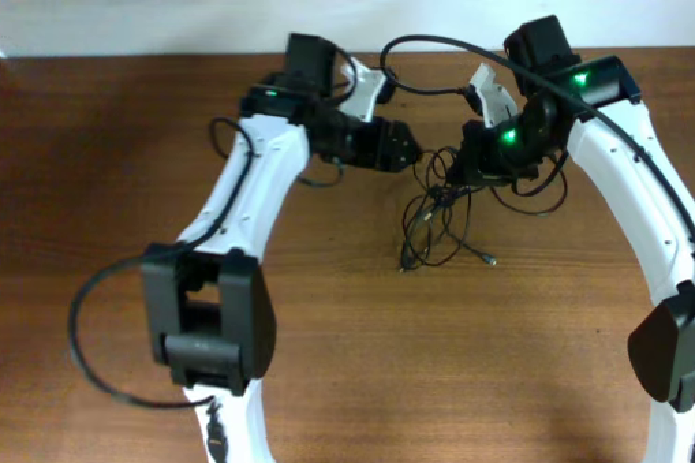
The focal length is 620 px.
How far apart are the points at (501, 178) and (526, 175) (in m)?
0.036
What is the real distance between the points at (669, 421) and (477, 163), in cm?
32.4
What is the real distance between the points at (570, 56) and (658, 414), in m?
0.361
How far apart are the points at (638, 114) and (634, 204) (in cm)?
8.6
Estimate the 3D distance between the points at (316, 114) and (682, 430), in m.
0.467
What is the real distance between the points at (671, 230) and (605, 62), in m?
0.176
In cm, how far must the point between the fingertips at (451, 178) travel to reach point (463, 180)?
3.5
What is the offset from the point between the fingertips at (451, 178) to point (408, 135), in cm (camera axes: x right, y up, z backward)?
-5.4, 5.6, -0.8
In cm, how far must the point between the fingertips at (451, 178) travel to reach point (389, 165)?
8.1
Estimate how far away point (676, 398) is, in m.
0.520
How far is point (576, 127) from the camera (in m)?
0.557
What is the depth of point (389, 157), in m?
0.784
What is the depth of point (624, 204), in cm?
53.2
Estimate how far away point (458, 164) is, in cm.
77.6
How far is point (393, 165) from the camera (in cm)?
78.4
